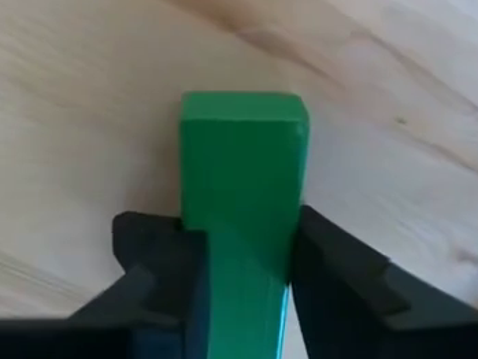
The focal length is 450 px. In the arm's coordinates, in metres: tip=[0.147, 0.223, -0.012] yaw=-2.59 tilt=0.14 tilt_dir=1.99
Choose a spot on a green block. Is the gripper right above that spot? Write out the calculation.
Green block: at (241, 180)
Where the gripper would land: (255, 228)
Error right in the picture: about -0.005 m
Error up in the picture: about 0.024 m
Picture right, in the arm's axes = (cos(yaw), sin(yaw)) = (cos(-2.59), sin(-2.59)) = (-0.852, -0.524)
Picture up, in the arm's axes = (-sin(yaw), cos(yaw)) = (0.524, -0.852)
Move = error right * picture right + error up * picture up = -0.005 * (-0.852, -0.524) + 0.024 * (0.524, -0.852) = (0.017, -0.018) m
New position = tip + move = (0.147, 0.223) + (0.017, -0.018) = (0.164, 0.205) m
Distance to move = sqrt(0.017^2 + (-0.018)^2) = 0.025 m
Lined up (within 0.02 m)? 0.025 >= 0.02, so no
